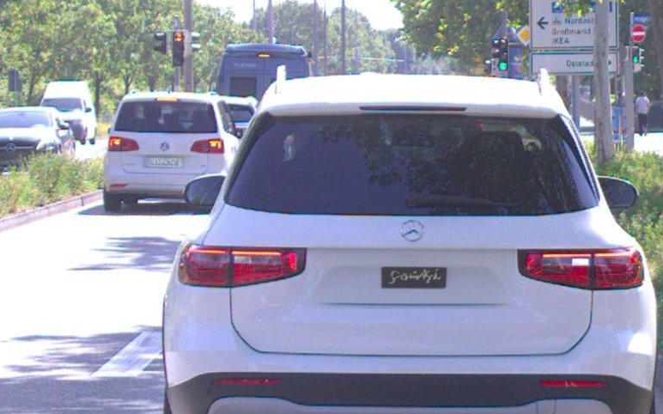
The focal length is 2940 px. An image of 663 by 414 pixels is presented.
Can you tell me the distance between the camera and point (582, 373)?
10.2 m

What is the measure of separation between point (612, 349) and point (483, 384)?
0.48 meters

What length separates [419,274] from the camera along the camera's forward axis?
10.2 m

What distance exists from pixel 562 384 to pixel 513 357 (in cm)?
20

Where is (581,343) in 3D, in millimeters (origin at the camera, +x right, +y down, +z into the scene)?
(872, 473, 10232)

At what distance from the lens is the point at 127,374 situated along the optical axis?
54.7ft

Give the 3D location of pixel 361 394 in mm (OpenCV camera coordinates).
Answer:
(101, 643, 10153)

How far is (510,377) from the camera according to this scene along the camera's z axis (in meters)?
10.2

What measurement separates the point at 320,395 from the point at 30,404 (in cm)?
516

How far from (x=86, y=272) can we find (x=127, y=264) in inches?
56.7

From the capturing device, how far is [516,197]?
33.8 feet

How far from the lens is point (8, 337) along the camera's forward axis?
751 inches

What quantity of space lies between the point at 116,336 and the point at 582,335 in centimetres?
944

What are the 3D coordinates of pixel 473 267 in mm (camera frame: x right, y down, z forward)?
(493, 210, 10228)

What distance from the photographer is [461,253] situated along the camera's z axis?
10.2 metres

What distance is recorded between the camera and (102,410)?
14.7m

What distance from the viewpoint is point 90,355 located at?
17917 mm
